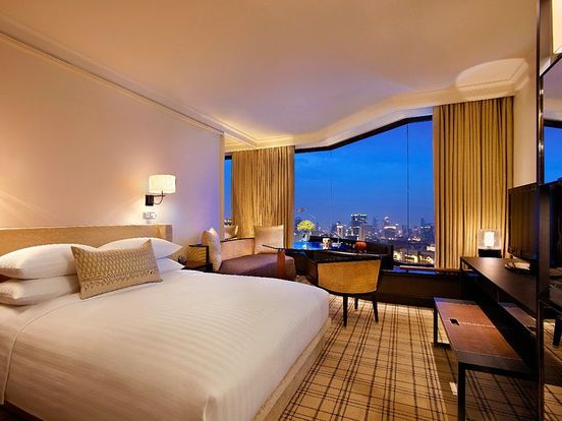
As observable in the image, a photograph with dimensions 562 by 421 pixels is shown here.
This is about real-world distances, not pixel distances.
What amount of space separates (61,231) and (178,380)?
2158 millimetres

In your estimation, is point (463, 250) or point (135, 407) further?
point (463, 250)

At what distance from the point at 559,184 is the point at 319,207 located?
5225mm

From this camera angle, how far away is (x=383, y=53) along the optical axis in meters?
3.15

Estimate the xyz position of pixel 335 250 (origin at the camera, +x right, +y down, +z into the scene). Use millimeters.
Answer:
(869, 659, 5067)

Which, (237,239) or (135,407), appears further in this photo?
(237,239)

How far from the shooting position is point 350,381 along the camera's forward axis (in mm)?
2243

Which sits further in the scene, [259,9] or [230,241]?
[230,241]

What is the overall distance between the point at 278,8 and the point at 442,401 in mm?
3001

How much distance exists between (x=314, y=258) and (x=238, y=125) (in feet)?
8.79

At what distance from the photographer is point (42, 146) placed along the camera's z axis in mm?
2480

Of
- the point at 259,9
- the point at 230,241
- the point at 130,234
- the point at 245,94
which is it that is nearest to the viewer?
the point at 259,9

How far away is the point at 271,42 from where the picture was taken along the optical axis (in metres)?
2.78

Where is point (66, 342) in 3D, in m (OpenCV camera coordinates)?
(-1.06, 0.65, 1.40)

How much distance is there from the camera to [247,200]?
6.59m

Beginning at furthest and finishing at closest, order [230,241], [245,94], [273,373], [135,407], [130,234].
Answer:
[230,241] > [245,94] > [130,234] > [273,373] > [135,407]

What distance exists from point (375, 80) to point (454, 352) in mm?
3096

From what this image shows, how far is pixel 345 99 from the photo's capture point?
4.35 m

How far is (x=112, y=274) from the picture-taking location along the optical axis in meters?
2.19

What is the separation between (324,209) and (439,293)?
2.78 m

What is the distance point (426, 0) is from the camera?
237 centimetres

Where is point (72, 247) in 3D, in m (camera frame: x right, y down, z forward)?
(-1.56, 0.28, 2.11)

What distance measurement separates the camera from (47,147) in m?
2.52
